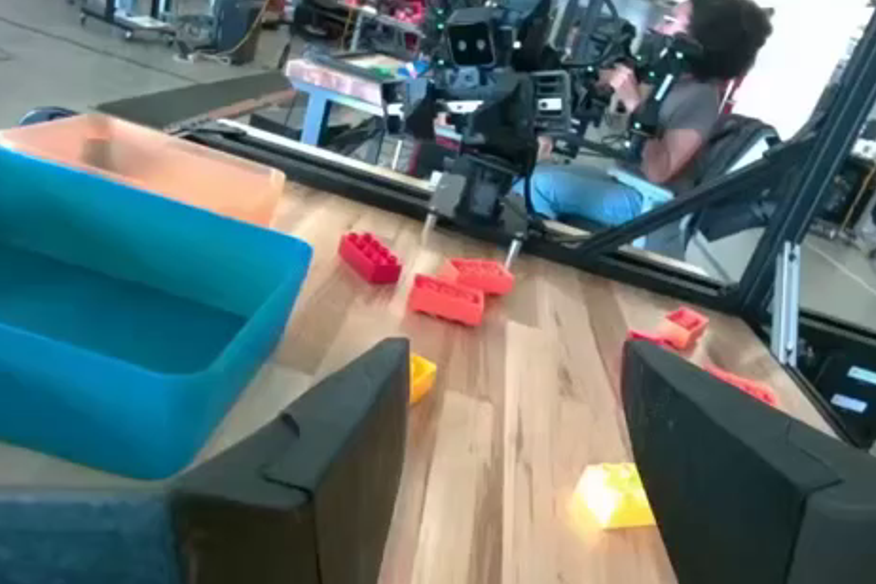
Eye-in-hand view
Question: Give the along-axis distance from the fingertip plane to the yellow block seen at (611, 495).
Answer: around 19.1 centimetres

Question: The yellow block seen at (611, 495) is the target. How far do I shift sideways and vertically to align?
Answer: 7.1 centimetres right and 19.1 centimetres down

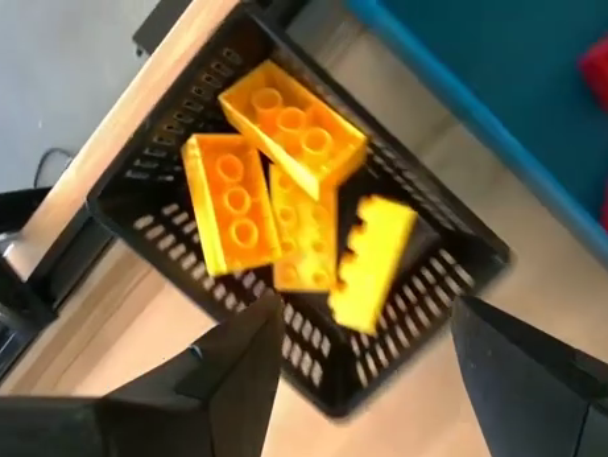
Question: Give the along-axis distance from the fingertip plane to the black basket seen at (340, 362).
Answer: around 9.5 centimetres

Question: The black basket seen at (340, 362) is the target. How far do I shift sideways and vertically to align?
Answer: 0.8 centimetres left and 8.2 centimetres down

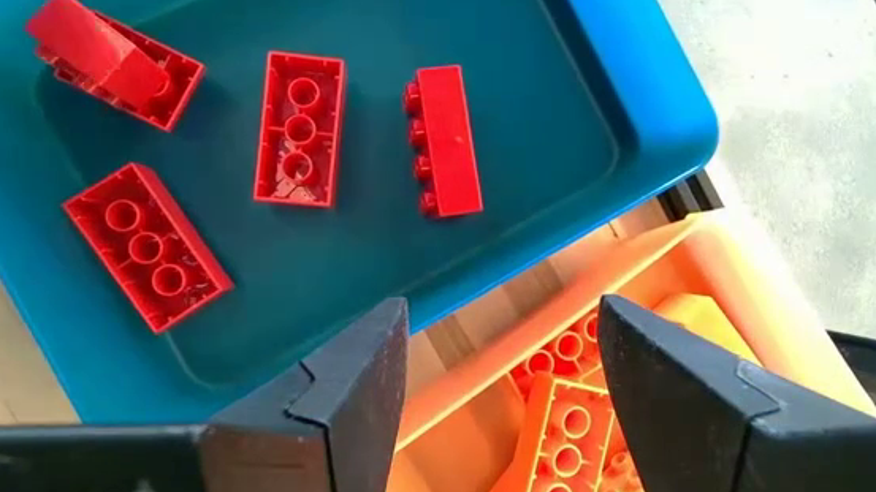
Question: Give the along-axis distance from the fingertip plane to the blue bin seen at (536, 13).
Answer: around 19.7 centimetres

Question: The blue bin seen at (536, 13) is the target. How far do I shift sideways and vertically to align?
Answer: 3.0 centimetres right and 6.8 centimetres up

